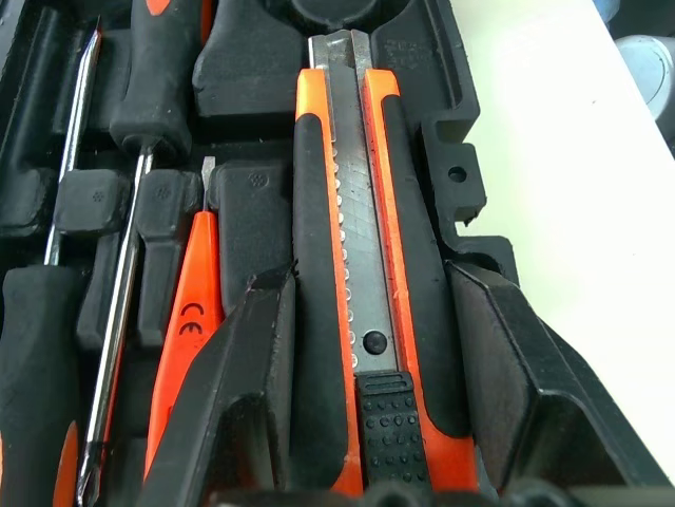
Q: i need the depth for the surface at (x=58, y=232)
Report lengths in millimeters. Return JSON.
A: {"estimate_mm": 111}
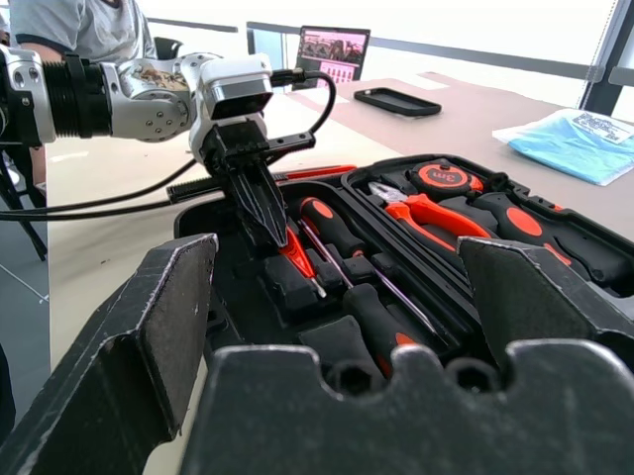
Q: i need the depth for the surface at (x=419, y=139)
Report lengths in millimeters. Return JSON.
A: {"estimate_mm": 539}
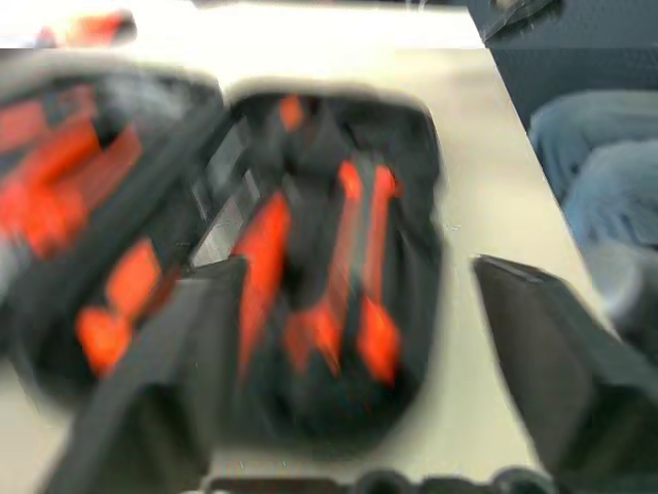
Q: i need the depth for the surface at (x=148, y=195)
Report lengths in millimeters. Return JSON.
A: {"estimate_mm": 196}
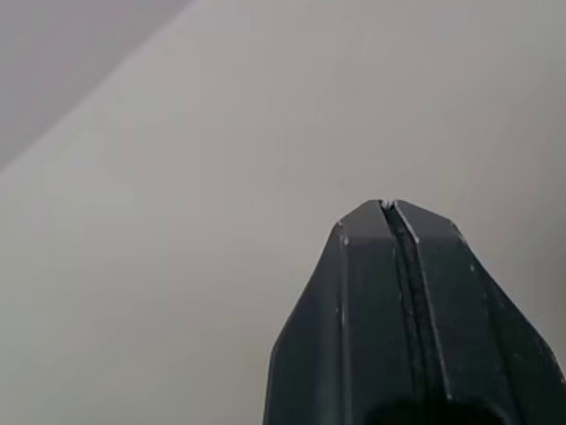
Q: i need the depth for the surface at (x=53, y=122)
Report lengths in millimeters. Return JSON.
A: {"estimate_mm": 239}
